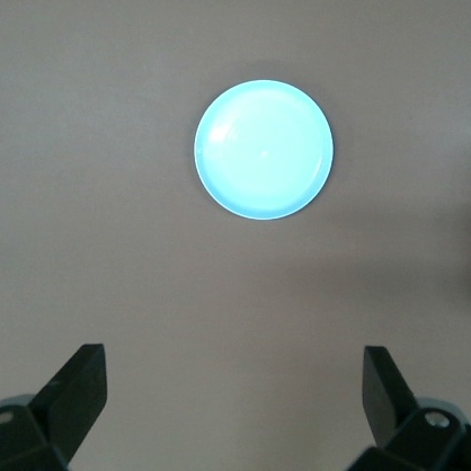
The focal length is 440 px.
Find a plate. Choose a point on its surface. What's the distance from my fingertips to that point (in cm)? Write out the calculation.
Where the fingertips would meet: pixel (234, 370), depth ≈ 16.4 cm
Plate: pixel (264, 141), depth ≈ 59.4 cm
Forward = object depth − fingertip depth = 59.4 − 16.4 = 43.0 cm
Right of the fingertips ≈ 1.4 cm
Down from the fingertips ≈ -14.9 cm
Distance = √(forward² + right² + down²) = √(43.0² + 1.4² + (-14.9)²) = 45.5 cm
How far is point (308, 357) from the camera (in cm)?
63.3
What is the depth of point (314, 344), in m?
0.631
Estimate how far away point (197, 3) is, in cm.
58.6
